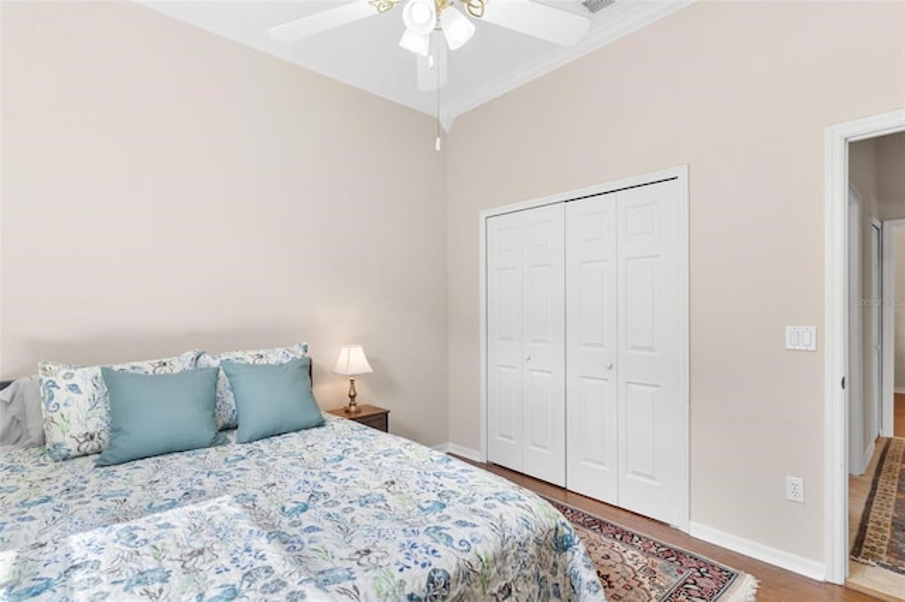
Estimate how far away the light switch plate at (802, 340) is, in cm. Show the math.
Opposite edges: (785, 338), (816, 338)
True size ~ 14.8 cm
Size in the image = 816 - 785 = 31 px
Focal length ~ 450 px
Depth = focal length * true size / size in the image = 450 * 14.8 / 31 = 214.8 cm
